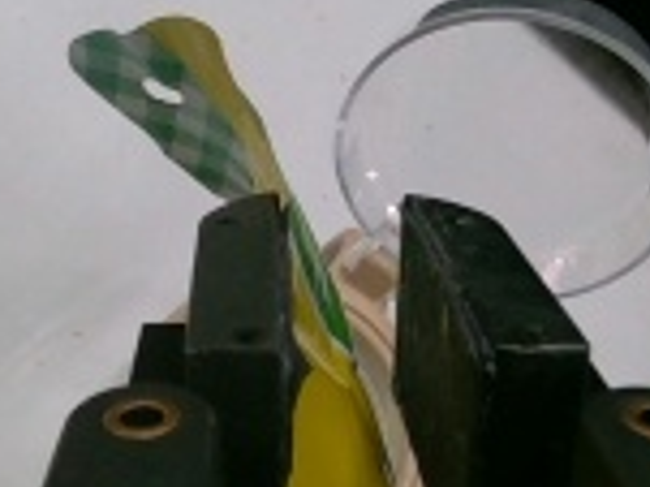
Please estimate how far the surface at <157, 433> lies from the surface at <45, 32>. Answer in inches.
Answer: The actual distance between the surface at <157, 433> and the surface at <45, 32> is close to 12.0 in.
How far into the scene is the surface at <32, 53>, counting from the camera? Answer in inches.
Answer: The distance between the lens and the surface at <32, 53> is 13.4 in.
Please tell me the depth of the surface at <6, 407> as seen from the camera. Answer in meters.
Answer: Relative to the camera, the surface at <6, 407> sits at a depth of 0.282 m.
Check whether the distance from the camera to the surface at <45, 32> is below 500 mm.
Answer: Yes
